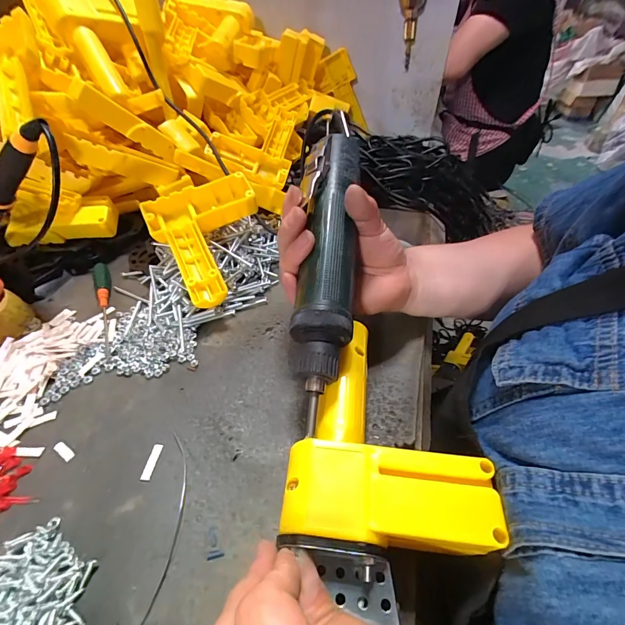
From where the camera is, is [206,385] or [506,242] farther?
[506,242]

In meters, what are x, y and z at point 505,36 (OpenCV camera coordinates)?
(0.598, -0.854, 1.070)

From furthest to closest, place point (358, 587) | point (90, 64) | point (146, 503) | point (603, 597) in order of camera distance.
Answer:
1. point (90, 64)
2. point (146, 503)
3. point (358, 587)
4. point (603, 597)

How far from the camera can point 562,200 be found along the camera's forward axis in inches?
12.46

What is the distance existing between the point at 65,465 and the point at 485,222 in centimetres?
66.1

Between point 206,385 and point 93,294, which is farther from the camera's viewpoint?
point 93,294

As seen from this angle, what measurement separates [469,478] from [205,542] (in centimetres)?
15.9

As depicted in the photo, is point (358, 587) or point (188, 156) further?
point (188, 156)

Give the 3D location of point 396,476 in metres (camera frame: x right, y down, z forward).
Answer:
(0.046, 0.089, 0.187)

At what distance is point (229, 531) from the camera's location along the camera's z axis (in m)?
0.213

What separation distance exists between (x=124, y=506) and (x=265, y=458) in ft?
0.307

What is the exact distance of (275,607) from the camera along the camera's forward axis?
0.422ft

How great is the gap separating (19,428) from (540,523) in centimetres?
34.1

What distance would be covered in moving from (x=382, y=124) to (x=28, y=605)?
0.805 metres

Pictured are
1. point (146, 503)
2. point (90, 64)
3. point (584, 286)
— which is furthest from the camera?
point (90, 64)

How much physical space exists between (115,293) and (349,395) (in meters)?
0.292

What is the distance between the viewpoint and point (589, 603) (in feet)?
0.426

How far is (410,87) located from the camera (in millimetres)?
645

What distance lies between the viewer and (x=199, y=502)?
22.5 cm

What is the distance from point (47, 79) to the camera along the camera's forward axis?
39.4cm

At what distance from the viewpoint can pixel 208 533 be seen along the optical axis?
0.697ft

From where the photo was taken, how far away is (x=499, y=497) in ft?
0.591

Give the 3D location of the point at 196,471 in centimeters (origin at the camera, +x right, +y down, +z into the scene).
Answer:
(-8.0, 11.0, 23.9)
